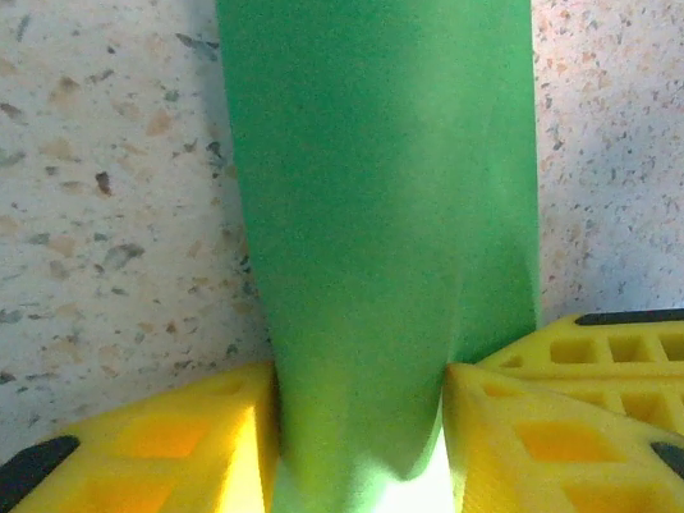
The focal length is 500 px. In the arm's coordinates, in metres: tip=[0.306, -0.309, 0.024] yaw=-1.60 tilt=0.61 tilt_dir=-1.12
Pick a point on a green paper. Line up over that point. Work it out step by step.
Green paper: at (376, 35)
Where the gripper would land: (362, 389)
Error right in the image ≈ -0.007 m (as if seen from straight overhead; perspective puts the point's pixel right of the landing spot)
Error up in the image ≈ 0.062 m
Image right, in the arm's axes = (cos(yaw), sin(yaw)) = (cos(-1.60), sin(-1.60)) = (-0.029, -1.000)
Image up, in the arm's axes = (-sin(yaw), cos(yaw)) = (1.000, -0.029)
Move = error right × image right + error up × image up = -0.007 × (-0.029, -1.000) + 0.062 × (1.000, -0.029) = (0.062, 0.005) m
New position = tip + move = (0.306, -0.309) + (0.062, 0.005) = (0.368, -0.304) m
Length of the move = √(0.062² + 0.005²) = 0.062 m
Lined up before moving (within 0.02 m)? 0.062 ≥ 0.02, so no
